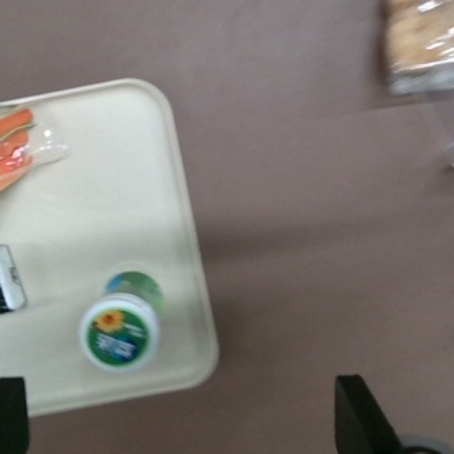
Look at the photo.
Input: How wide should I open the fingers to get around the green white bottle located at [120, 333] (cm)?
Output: 5.4
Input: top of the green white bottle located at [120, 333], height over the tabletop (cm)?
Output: 8.6
